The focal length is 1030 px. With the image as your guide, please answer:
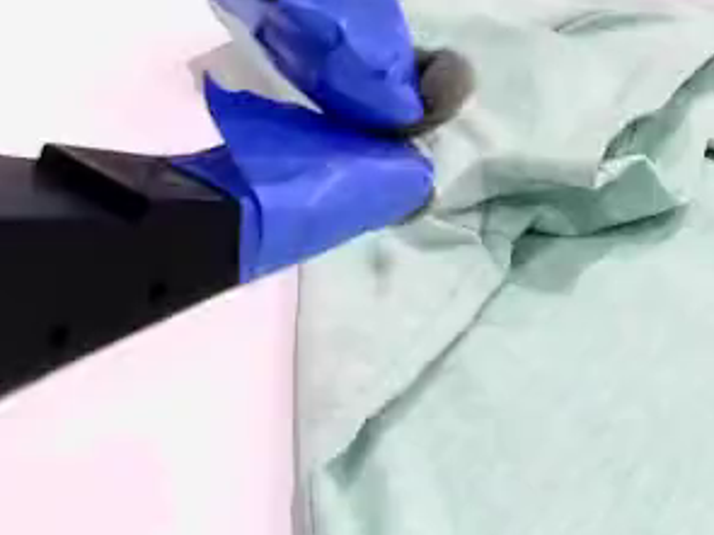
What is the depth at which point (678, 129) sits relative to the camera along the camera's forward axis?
6.15 inches

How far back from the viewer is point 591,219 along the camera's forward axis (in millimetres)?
143

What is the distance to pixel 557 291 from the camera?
0.449ft

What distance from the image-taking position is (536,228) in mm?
146

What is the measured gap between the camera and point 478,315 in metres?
0.135

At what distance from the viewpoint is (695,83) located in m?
0.160

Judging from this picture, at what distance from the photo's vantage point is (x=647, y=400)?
120 mm

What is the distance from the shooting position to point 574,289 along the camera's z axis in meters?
0.137

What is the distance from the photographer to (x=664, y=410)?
11.8 centimetres
